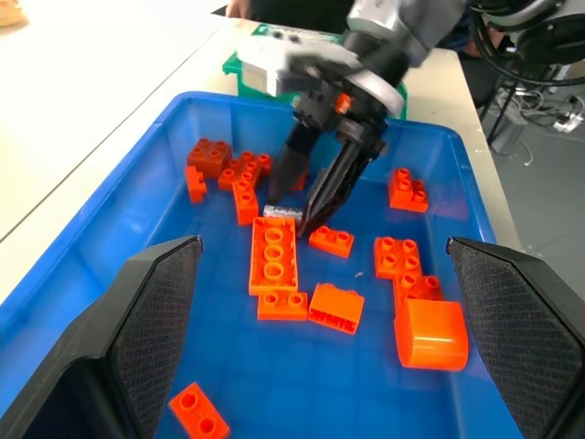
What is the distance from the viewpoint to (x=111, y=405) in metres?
0.059

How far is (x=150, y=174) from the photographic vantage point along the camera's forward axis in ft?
0.840

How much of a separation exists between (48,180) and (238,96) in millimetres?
183

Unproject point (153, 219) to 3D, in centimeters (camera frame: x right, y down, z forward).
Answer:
(-10.4, -0.1, 26.8)

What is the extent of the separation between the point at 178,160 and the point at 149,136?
0.160 feet

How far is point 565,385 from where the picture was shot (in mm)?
59

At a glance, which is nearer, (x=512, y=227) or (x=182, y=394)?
(x=182, y=394)

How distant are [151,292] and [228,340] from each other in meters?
0.157

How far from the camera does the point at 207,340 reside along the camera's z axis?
21.4 cm

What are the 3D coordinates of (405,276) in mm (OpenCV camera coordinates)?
(73, 36, 234)

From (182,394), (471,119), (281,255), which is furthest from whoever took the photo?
(471,119)

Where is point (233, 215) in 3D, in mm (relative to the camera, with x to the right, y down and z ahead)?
(-47, -4, 285)

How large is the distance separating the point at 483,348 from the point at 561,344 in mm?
26

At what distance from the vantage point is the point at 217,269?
0.249 meters

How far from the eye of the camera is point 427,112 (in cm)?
43.2

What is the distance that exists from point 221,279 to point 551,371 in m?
0.205

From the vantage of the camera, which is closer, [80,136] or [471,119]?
[80,136]

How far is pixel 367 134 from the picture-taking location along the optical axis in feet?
0.751

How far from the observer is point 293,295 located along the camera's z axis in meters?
0.227

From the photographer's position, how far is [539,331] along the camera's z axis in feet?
0.213

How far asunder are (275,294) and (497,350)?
0.158 meters

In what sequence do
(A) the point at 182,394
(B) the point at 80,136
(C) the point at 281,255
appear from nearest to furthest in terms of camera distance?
(A) the point at 182,394, (C) the point at 281,255, (B) the point at 80,136

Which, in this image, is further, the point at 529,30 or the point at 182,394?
the point at 529,30
